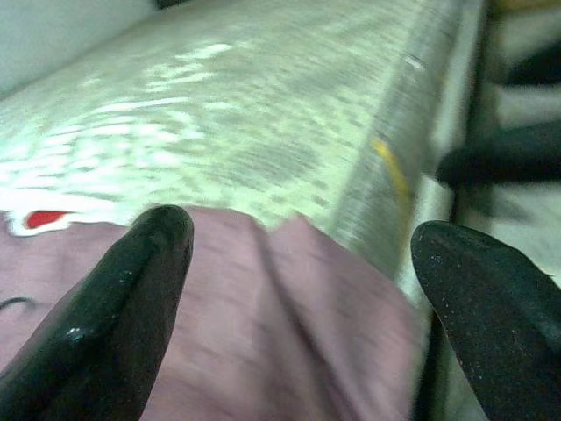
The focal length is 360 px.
Q: What's the z-distance of the point at 171,134 from the camera, in millimetres? No need to be exact.
A: Approximately 414 mm.
Q: In the actual world, the point at 504,384 is how far from the point at 129,293, in millimetres? No need to be exact.
A: Approximately 71 mm.
Q: I'm trying to tell which is farther from the camera, the point at 369,150 or the point at 129,293.
A: The point at 369,150.
Q: In terms of depth, which comes first from the camera: the point at 476,374 or the point at 387,179?
A: The point at 476,374.
Q: Of the point at 504,384 and the point at 287,338, which sits deeper in the scene?
A: The point at 287,338.
